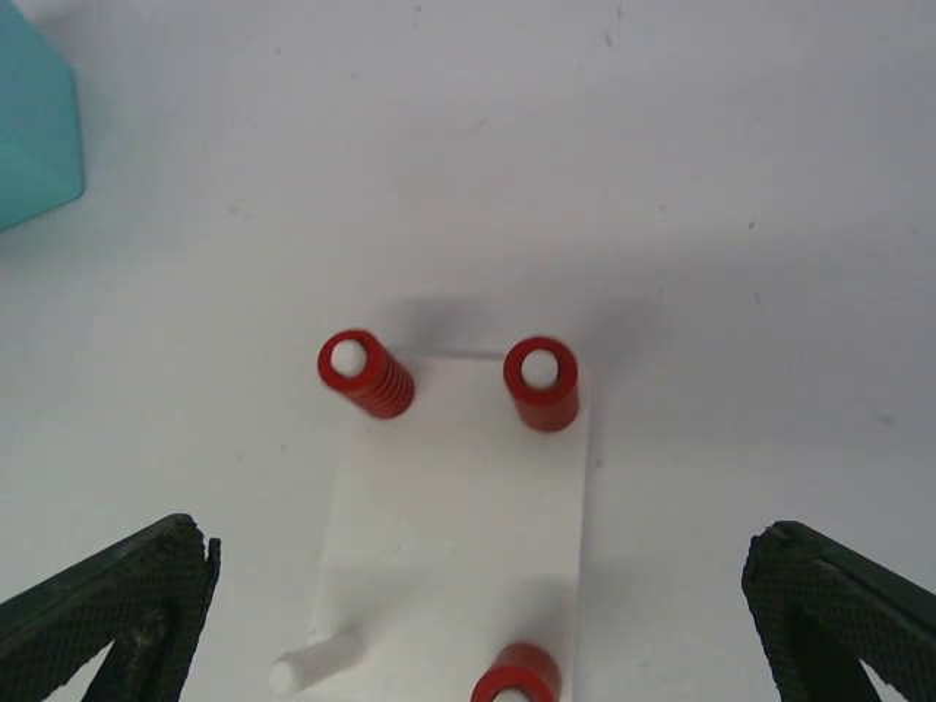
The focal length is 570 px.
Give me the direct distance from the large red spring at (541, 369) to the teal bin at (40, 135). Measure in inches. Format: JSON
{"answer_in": 15}
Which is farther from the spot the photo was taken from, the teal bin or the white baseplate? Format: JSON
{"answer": "teal bin"}
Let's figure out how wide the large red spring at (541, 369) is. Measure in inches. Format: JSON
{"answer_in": 1}
